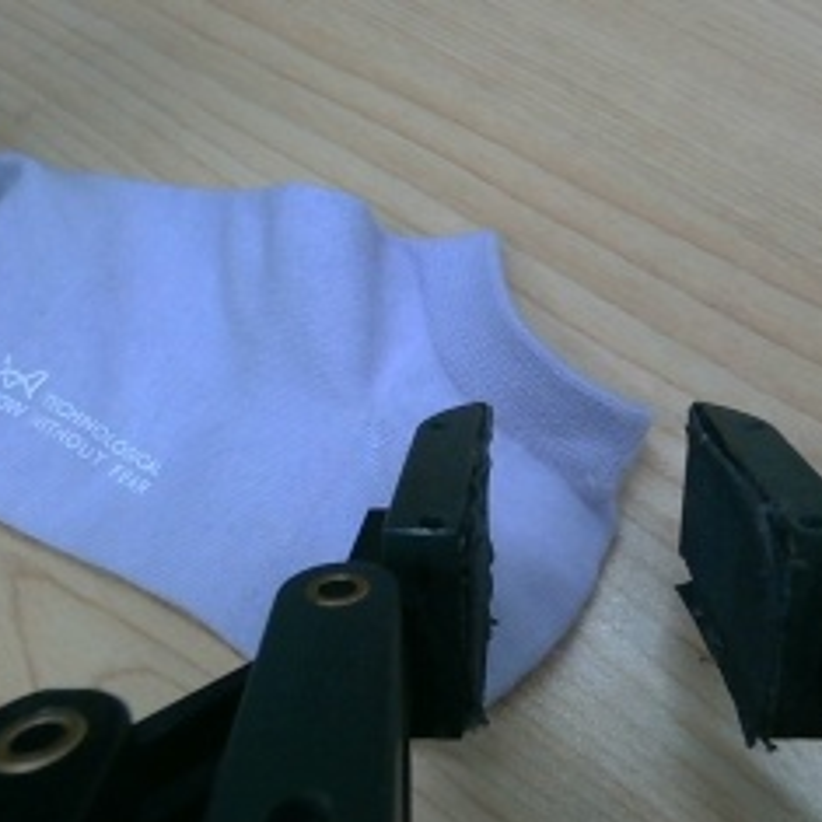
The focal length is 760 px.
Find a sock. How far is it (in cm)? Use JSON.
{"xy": [162, 358], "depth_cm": 15.0}
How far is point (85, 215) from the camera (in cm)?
16.5
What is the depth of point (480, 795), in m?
0.109
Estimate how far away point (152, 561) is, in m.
0.129
